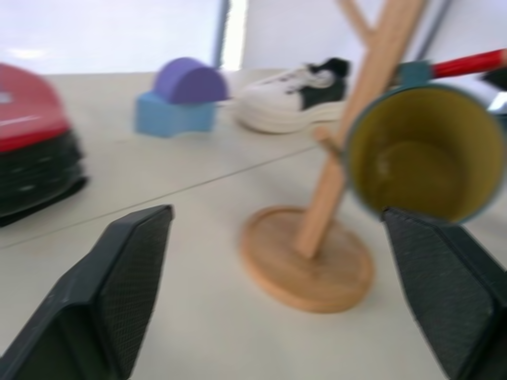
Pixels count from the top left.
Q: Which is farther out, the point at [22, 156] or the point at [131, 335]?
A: The point at [22, 156]
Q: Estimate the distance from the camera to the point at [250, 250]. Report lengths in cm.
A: ~27.5 centimeters
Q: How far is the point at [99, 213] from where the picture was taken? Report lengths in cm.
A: ~29.5 centimeters
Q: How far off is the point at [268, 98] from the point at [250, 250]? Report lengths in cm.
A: ~30.3 centimeters
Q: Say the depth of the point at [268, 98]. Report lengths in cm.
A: ~50.0 centimeters
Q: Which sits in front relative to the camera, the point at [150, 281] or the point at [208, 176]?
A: The point at [150, 281]
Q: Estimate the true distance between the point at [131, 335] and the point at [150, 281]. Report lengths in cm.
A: ~1.5 centimeters
